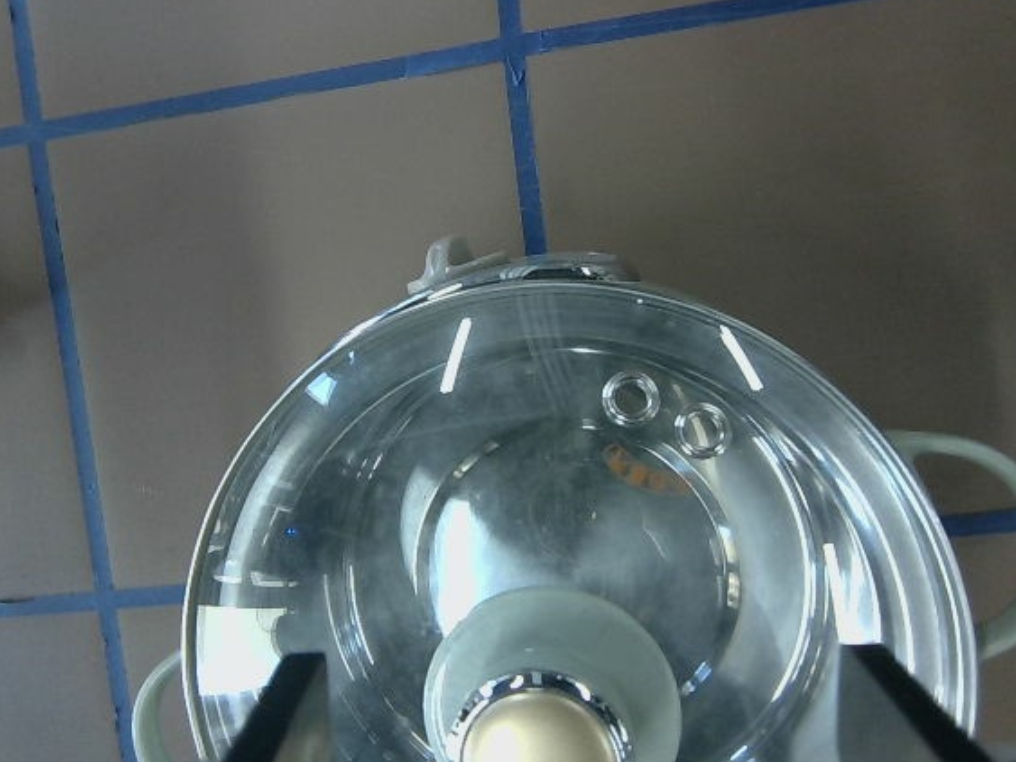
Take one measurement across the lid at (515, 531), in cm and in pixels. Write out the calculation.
Physical size ≈ 23.0 cm
Edge pixels: (202, 533), (940, 529)
Size in the image = √((940 - 202)² + (533 - 529)²) = 738 px
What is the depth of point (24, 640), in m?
0.435
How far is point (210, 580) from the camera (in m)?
0.275
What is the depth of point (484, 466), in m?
0.299
